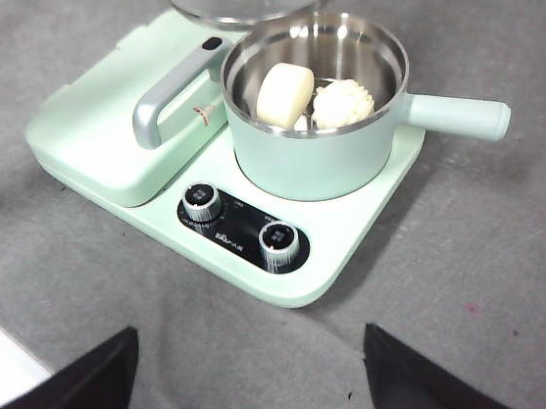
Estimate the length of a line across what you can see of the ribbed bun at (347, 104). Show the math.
Physical size ≈ 5.1 cm
Opposite edges: (313, 104), (373, 104)
Apparent size = 373 - 313 = 60 px
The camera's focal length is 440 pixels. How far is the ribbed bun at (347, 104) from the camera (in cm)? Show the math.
Depth = focal length × physical size / apparent size = 440 × 5.1 / 60 = 37.4 cm
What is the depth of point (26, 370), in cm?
40.1
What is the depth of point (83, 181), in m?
0.429
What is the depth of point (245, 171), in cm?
42.3
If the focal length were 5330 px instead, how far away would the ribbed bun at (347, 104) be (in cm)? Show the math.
Depth = focal length × physical size / apparent size = 5330 × 5.1 / 60 = 453.0 cm
